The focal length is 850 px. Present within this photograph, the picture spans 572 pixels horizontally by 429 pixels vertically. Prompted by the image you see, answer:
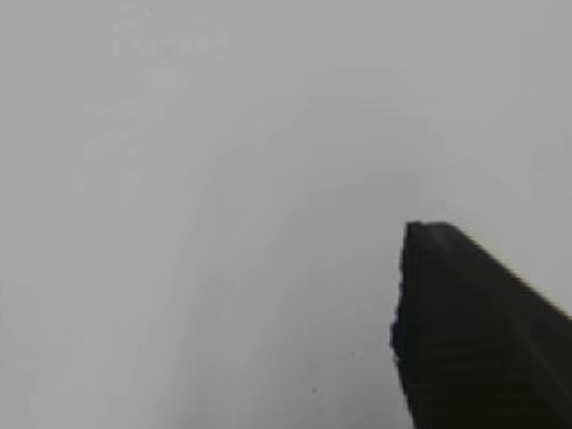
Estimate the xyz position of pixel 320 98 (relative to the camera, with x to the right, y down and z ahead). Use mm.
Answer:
(18, -58, 427)

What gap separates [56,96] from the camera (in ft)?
1.374

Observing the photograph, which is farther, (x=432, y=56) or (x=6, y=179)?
(x=432, y=56)

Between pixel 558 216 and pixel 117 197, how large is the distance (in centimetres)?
20.0

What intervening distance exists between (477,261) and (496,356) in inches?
0.69

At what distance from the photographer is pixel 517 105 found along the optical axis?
16.96 inches

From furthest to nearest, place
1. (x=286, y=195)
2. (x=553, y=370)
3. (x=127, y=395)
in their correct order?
(x=286, y=195), (x=127, y=395), (x=553, y=370)

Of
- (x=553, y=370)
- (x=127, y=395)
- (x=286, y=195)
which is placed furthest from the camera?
(x=286, y=195)

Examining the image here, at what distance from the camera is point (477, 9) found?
0.460 meters

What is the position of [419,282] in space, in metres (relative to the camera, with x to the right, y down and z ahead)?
(0.017, 0.008, 0.114)

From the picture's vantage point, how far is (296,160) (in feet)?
1.341

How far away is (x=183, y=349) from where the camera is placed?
361mm

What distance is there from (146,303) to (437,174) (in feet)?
0.484

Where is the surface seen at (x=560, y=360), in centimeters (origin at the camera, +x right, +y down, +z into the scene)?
(2.6, 1.4, 8.8)

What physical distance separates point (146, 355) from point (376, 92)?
173 mm

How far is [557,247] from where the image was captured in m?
0.394

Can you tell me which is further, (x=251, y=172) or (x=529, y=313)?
(x=251, y=172)

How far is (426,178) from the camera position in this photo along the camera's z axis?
40.8 cm

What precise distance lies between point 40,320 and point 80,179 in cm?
7.0

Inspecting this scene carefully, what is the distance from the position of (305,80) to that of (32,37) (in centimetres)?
14.7

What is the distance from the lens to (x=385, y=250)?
38.9cm

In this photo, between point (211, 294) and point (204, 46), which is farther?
point (204, 46)

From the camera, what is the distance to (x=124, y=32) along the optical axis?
0.441m
